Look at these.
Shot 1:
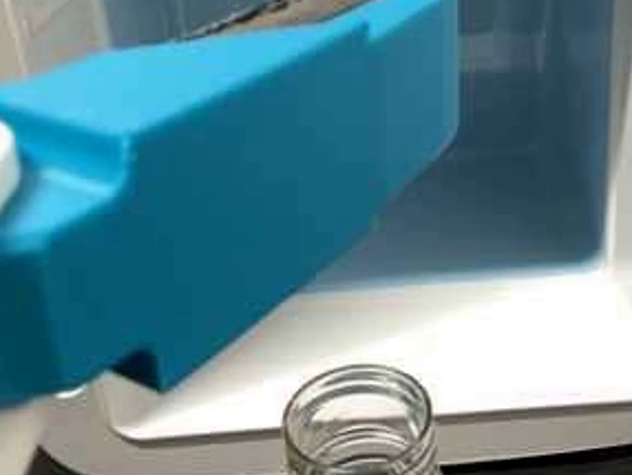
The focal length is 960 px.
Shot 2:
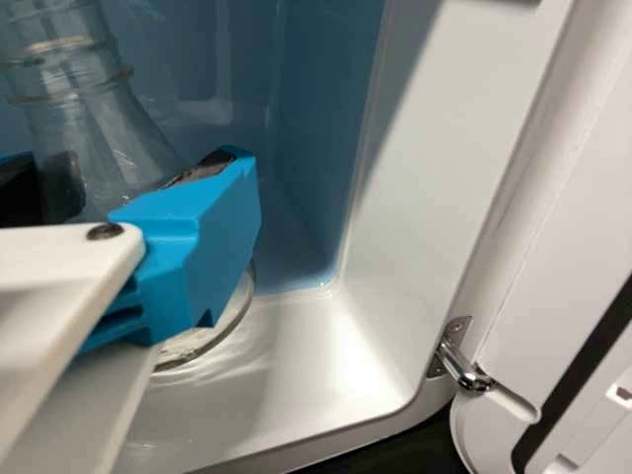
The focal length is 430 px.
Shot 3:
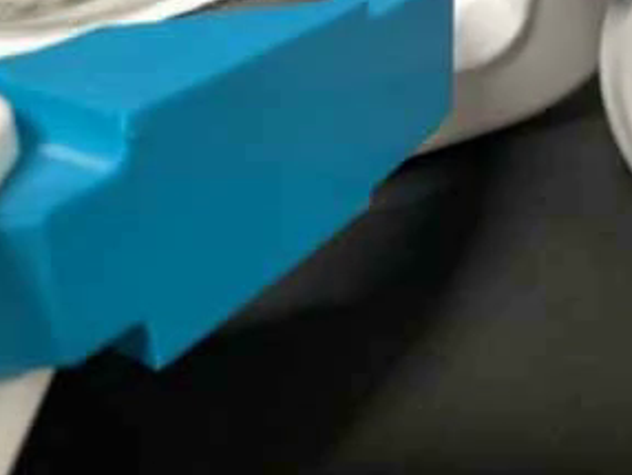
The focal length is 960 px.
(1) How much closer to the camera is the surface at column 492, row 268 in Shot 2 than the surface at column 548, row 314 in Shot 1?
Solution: 27 centimetres
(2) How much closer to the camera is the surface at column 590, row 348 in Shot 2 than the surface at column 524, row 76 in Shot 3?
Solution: 5 centimetres
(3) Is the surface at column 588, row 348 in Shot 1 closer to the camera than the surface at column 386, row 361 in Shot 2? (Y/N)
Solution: N
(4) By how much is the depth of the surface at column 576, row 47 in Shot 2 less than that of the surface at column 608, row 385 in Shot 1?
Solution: 27 centimetres
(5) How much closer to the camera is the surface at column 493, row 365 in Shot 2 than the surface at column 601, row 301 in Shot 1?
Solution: 26 centimetres
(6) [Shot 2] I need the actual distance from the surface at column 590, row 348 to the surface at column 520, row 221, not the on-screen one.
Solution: 4 centimetres
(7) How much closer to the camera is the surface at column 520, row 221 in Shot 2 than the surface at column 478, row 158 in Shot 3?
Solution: 5 centimetres
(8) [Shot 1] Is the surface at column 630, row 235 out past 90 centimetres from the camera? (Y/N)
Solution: N
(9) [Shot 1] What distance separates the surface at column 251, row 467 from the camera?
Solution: 39 centimetres
